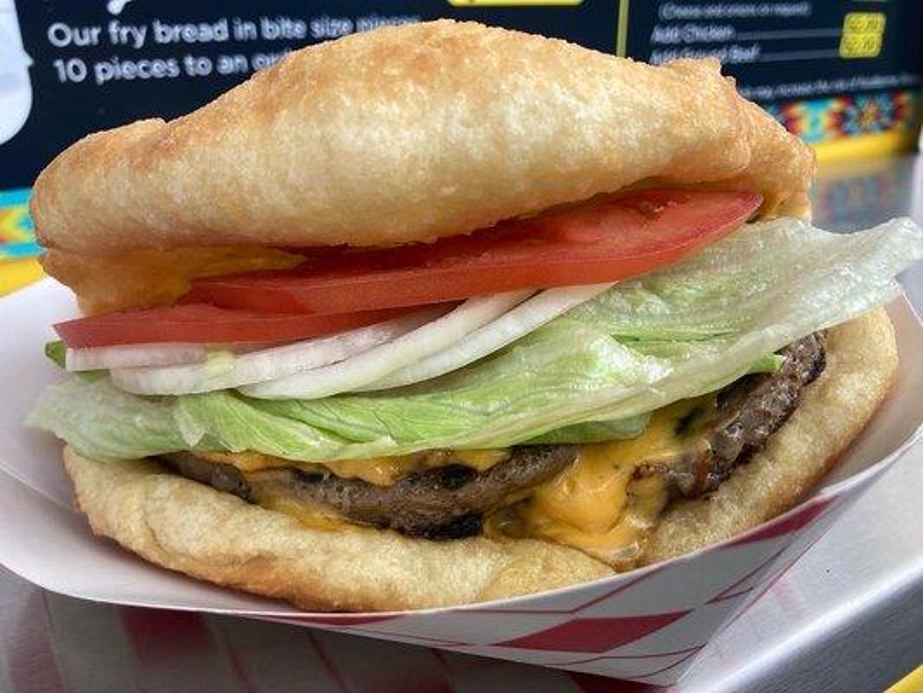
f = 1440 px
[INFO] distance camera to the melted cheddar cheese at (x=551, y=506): 24.1 cm
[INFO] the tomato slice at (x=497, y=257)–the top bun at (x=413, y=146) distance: 2.7 cm
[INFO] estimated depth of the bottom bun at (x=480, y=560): 23.6 cm
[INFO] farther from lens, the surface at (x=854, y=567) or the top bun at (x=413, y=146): the surface at (x=854, y=567)
